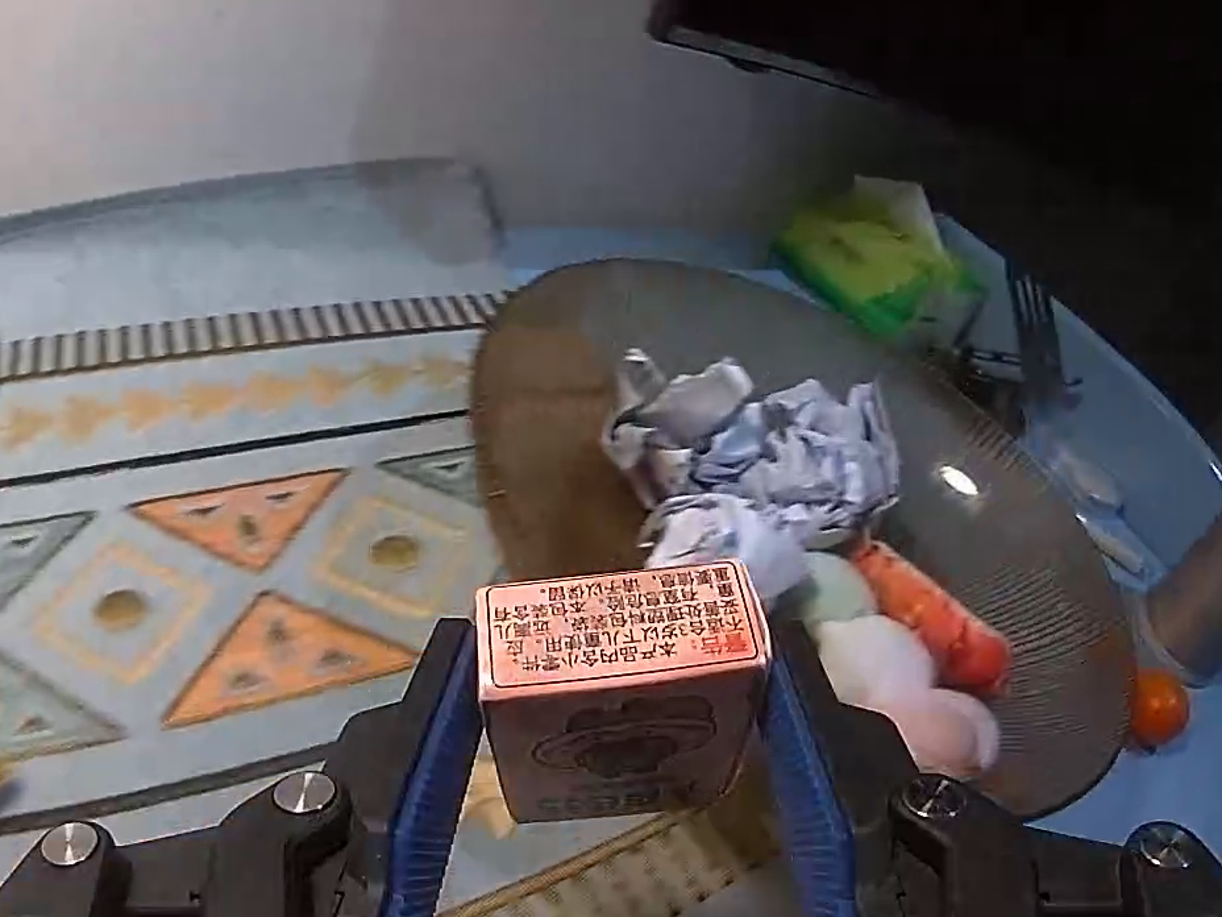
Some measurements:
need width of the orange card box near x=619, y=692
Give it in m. Best guess: 0.039 m.
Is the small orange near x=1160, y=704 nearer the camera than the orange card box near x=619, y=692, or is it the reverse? The orange card box sits closer.
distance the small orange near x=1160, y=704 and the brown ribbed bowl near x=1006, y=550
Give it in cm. I'd say 11.7 cm.
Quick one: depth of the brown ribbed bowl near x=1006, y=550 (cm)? About 33.1 cm.
